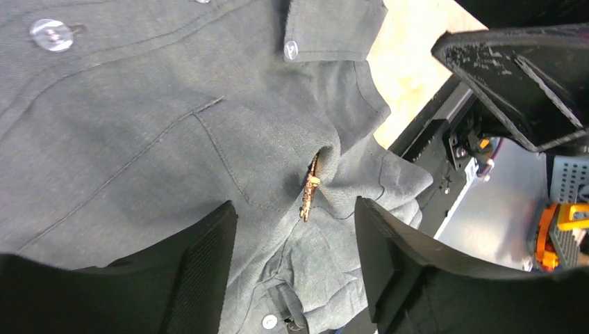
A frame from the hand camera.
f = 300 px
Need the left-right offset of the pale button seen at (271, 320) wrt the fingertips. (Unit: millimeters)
left 22 mm
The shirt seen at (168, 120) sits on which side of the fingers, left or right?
left
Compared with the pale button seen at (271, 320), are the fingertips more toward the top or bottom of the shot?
top
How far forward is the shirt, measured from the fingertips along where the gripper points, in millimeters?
around 18 mm
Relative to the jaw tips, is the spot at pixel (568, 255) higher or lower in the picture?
lower
